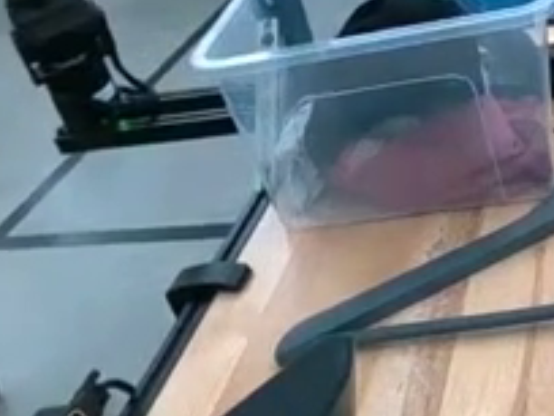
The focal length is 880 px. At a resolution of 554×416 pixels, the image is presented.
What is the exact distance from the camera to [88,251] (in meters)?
3.00

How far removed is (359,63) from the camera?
0.59 meters

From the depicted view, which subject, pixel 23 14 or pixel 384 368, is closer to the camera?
pixel 384 368

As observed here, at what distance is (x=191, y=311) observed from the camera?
649 millimetres

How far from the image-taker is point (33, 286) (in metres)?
2.90

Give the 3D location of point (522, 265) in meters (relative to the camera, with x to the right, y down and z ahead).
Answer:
(0.165, 0.038, 0.571)

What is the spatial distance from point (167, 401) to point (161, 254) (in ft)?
7.43

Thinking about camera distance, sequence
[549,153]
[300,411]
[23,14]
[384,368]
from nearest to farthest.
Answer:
[300,411], [384,368], [549,153], [23,14]

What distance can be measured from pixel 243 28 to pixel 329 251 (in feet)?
0.66

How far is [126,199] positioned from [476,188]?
2732mm

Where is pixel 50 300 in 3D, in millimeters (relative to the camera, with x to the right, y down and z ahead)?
(-684, 285, 2771)

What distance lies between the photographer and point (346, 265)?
0.64 meters

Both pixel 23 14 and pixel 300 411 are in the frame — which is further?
pixel 23 14

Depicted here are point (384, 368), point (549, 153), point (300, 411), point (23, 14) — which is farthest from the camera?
point (23, 14)

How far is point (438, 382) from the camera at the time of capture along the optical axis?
19.70 inches

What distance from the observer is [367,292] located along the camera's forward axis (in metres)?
0.58

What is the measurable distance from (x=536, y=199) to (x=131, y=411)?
0.32 m

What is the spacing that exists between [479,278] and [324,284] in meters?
0.11

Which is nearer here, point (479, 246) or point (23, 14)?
point (479, 246)

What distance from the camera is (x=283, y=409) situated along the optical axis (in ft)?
0.27

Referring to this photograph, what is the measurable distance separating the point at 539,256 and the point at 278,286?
0.620 ft

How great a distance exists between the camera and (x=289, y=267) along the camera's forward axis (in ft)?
2.16

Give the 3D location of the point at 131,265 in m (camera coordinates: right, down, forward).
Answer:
(-0.447, 0.181, 2.824)
